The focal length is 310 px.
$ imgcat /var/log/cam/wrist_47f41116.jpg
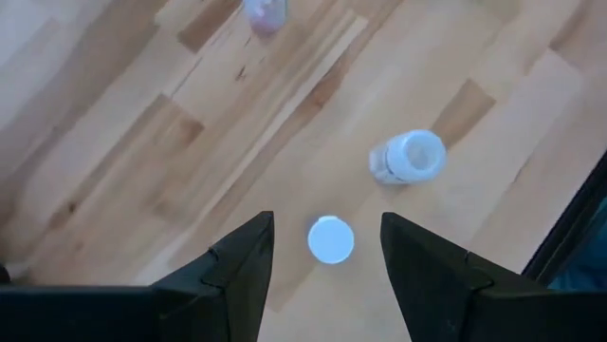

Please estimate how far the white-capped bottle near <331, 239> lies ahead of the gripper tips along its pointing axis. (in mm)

65 mm

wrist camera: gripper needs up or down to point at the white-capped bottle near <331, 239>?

Down

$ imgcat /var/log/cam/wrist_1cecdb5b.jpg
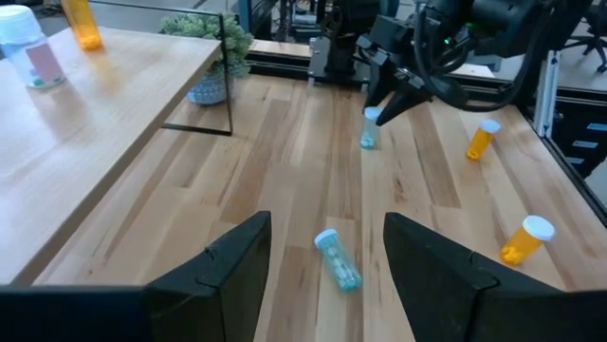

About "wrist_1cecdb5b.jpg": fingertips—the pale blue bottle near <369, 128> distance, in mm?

376 mm

